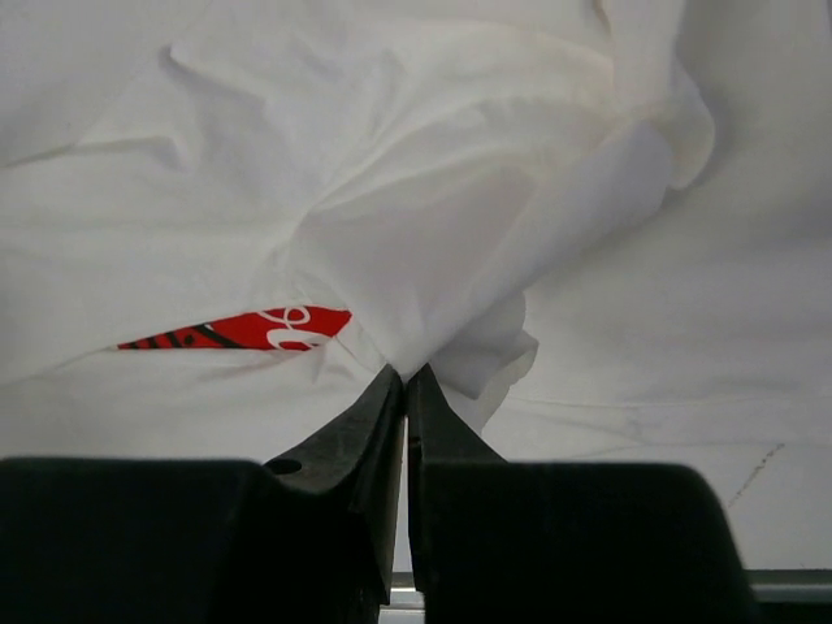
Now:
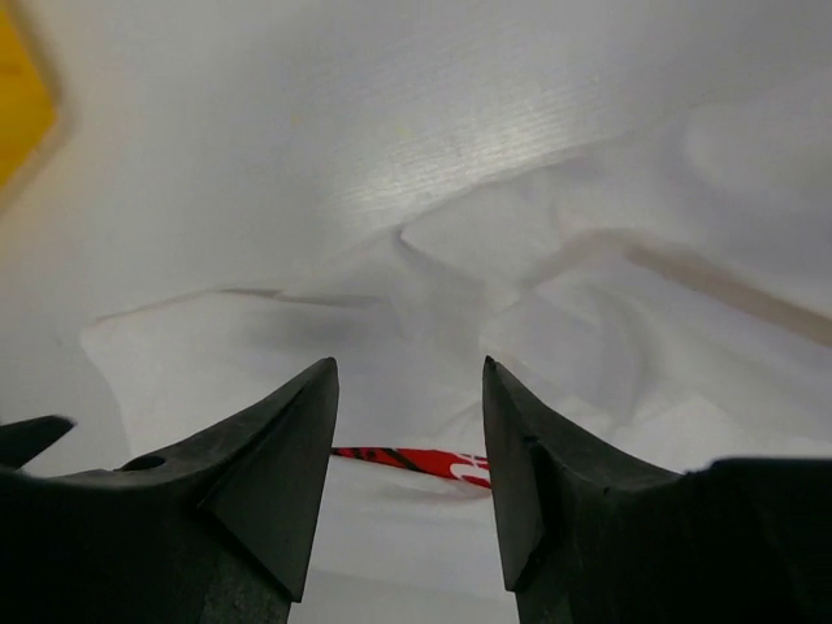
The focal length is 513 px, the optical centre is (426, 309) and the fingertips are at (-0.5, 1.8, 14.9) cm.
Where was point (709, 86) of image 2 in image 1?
out of view
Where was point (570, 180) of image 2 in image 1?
out of view
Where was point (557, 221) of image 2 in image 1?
[319, 13]
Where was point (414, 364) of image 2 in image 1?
[206, 212]
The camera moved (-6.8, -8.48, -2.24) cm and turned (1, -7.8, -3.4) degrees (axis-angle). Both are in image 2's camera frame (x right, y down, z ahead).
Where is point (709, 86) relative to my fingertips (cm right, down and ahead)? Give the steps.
Same point in image 1: out of view, so can't triangulate
Depth by eye: about 20.8 cm
Right of the camera: about 11.6 cm
Down from the camera: about -9.2 cm
From the fingertips = (right, down, depth) - fingertips = (11.6, -9.2, 20.8) - (-0.5, 1.8, 14.9) = (12.1, -11.0, 5.9) cm
Between the fingers? no
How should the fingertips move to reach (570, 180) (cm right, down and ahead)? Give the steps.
Same point in image 1: out of view, so can't triangulate
Depth by eye: about 23.8 cm
Right of the camera = (x - centre x) * depth / focal length = (570 - 426) * 23.8 / 513 = 6.7 cm
Down from the camera = (y - centre y) * depth / focal length = (180 - 309) * 23.8 / 513 = -6.0 cm
From the fingertips = (right, down, depth) - fingertips = (6.7, -6.0, 23.8) - (-0.5, 1.8, 14.9) = (7.2, -7.8, 8.9) cm
Between the fingers? no
